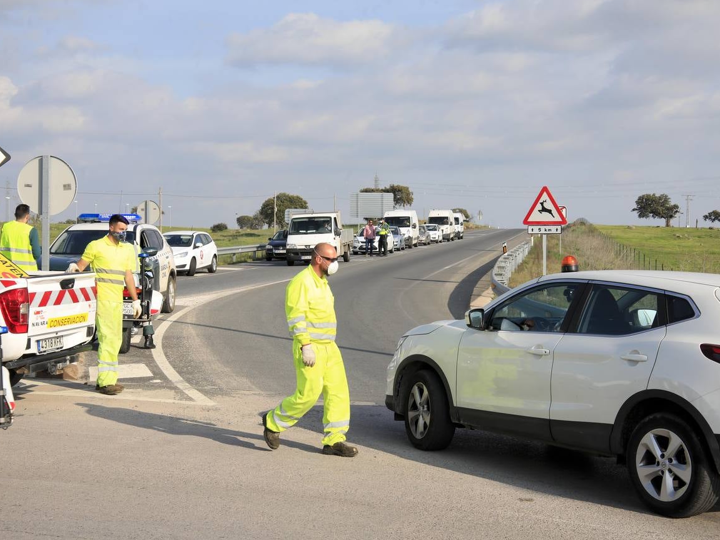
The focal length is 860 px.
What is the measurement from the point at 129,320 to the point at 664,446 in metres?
8.46

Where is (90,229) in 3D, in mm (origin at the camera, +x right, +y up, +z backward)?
(-4912, 729, -15649)

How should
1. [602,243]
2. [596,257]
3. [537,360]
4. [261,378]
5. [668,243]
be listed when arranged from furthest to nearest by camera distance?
[668,243] > [602,243] > [596,257] > [261,378] > [537,360]

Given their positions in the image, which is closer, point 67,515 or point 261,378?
point 67,515

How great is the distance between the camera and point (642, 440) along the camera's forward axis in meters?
5.55

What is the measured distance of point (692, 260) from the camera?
118 feet

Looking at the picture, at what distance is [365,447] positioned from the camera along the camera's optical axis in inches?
291

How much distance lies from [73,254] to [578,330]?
11.2 m

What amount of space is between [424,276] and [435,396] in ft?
79.1

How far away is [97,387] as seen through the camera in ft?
31.6

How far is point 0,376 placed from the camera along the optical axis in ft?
18.6

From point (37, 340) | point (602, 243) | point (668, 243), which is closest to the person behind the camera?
point (37, 340)

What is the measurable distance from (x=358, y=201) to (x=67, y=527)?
223ft

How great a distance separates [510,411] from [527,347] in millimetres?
516

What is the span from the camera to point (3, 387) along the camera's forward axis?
573 centimetres

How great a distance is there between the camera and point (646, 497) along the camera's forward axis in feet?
18.1

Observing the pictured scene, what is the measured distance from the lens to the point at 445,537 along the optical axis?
4990 millimetres

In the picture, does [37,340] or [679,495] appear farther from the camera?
[37,340]

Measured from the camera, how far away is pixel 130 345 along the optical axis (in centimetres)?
1321

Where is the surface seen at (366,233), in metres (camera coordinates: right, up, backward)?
(0.36, 1.93, -44.85)

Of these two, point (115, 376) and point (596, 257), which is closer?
point (115, 376)

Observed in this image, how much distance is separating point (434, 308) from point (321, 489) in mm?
14689

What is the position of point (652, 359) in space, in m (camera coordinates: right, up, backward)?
(1.88, -0.58, -5.50)
